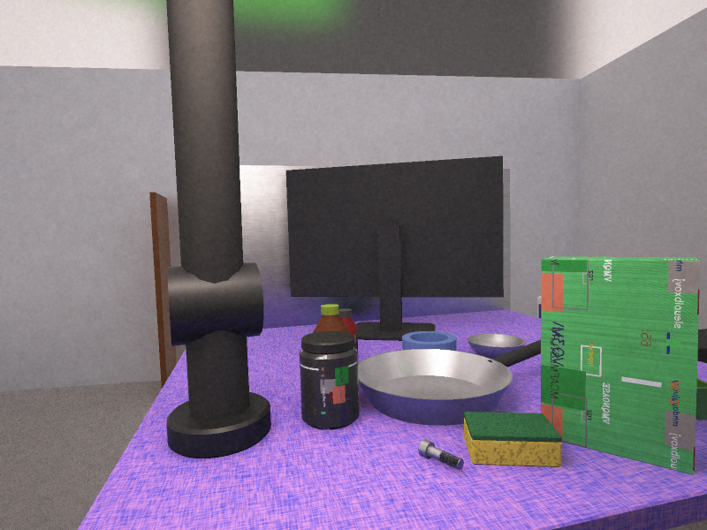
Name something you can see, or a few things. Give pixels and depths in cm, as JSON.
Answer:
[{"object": "bowl", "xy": [496, 342], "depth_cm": 89.4}, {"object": "box", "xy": [622, 355], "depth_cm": 45.4}, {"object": "monitor", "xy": [397, 234], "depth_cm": 103.8}, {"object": "sponge", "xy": [512, 439], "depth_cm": 44.7}]

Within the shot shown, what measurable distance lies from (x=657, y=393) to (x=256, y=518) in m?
0.43

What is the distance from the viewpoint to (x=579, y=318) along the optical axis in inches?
18.80

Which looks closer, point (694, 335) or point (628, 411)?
point (694, 335)

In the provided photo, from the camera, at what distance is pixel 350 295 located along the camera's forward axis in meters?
1.10

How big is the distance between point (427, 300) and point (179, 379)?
77.7 cm

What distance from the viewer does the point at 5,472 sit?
6.834 ft

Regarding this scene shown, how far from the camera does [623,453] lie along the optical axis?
460mm

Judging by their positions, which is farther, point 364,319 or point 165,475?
point 364,319

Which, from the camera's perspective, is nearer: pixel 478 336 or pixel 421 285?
pixel 478 336

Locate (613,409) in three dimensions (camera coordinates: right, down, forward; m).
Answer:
(0.292, 0.162, 0.463)

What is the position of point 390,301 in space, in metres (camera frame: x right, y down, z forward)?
(0.094, 0.094, 1.054)

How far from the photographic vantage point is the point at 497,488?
16.17 inches

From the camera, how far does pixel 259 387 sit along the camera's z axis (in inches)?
28.07

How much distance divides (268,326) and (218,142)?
2.555ft

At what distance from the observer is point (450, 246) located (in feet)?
3.41

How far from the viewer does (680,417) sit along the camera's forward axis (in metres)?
0.43

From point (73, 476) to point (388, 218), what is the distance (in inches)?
82.66
